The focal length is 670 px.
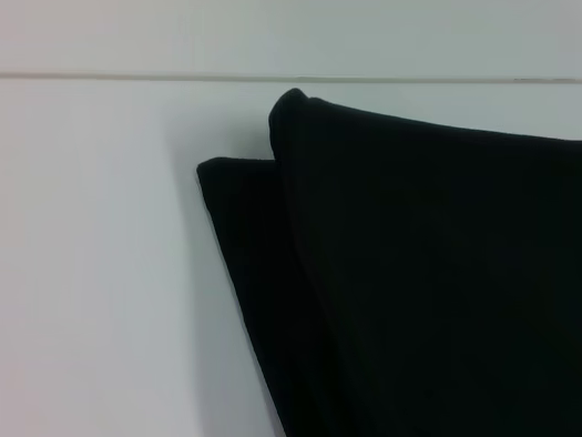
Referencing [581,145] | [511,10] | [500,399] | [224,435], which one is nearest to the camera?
[224,435]

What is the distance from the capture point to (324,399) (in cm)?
22.4

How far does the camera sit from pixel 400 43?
0.378 metres

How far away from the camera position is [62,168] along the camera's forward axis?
0.843ft

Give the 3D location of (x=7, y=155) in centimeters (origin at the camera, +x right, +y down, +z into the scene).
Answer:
(-10.4, -2.3, 25.3)

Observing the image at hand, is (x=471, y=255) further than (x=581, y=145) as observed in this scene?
No

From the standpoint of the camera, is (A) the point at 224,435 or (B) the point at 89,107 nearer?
(A) the point at 224,435

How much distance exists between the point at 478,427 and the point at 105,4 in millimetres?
245

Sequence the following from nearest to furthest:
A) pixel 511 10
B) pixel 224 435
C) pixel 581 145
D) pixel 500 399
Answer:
pixel 224 435, pixel 500 399, pixel 581 145, pixel 511 10

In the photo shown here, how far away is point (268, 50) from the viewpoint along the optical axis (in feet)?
1.108

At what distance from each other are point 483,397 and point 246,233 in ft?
0.357

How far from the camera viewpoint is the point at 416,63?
1.220ft

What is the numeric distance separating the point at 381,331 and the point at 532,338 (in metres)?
0.069

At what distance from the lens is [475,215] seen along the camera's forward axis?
0.305 metres

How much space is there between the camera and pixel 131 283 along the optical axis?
0.236 meters

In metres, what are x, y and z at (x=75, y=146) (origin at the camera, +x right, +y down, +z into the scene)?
(-0.083, -0.028, 0.265)

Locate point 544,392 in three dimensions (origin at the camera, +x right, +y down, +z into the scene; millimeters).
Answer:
(99, 68, 262)

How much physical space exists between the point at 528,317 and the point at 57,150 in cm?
20.0

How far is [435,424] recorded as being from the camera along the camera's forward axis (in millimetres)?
239

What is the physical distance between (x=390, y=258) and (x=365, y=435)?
7.8 cm

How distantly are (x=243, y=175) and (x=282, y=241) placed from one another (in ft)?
0.113

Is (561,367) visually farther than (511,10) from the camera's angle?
No

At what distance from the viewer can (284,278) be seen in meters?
0.253
